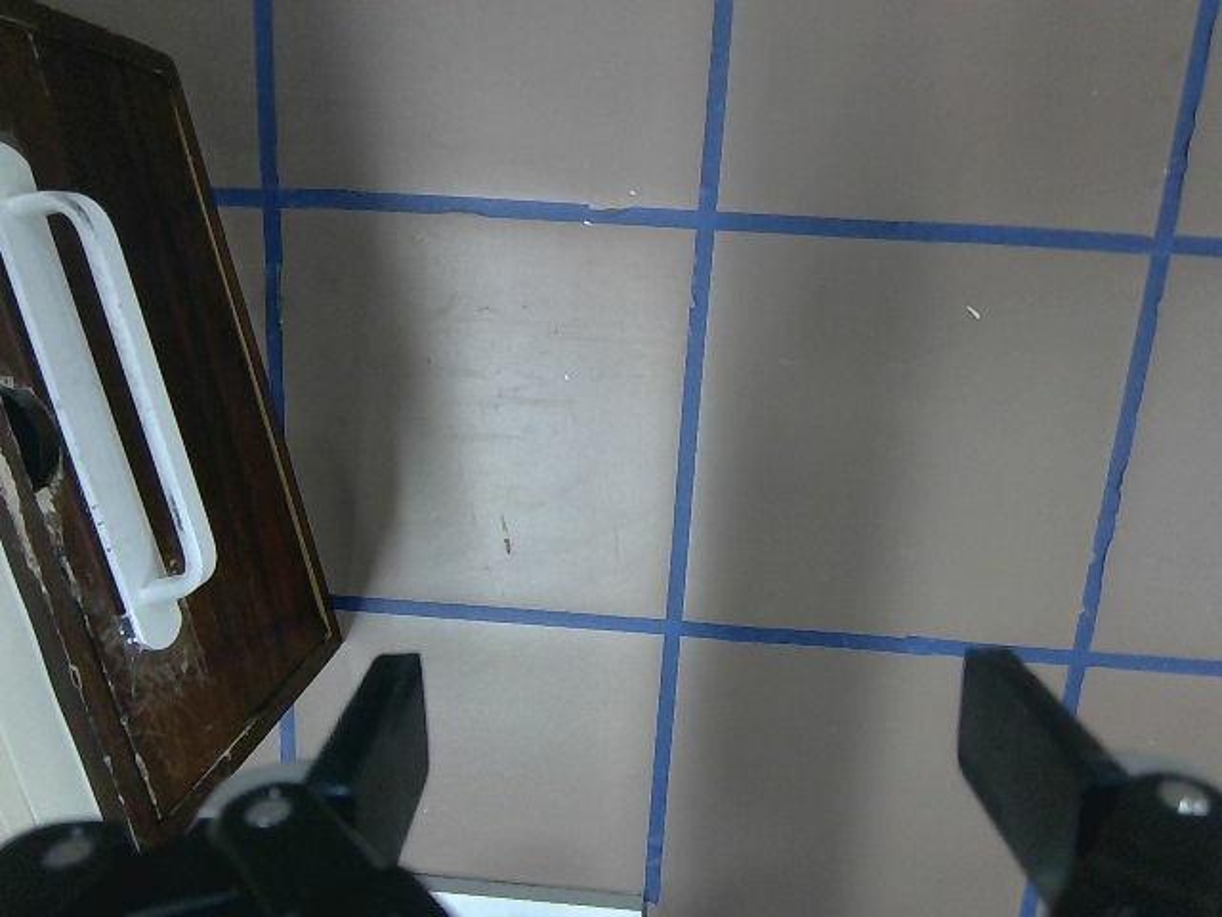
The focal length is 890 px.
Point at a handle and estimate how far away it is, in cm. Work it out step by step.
Location: (149, 593)
Edges: (41, 192), (179, 599)
Size in pixels = √((179 − 41)² + (599 − 192)²) = 430 px
Real size ≈ 16.2 cm
Distance = focal length × real size / size in pixels = 890 × 16.2 / 430 = 33.5 cm
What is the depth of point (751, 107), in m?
0.46
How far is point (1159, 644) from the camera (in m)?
0.52
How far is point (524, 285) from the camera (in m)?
0.49
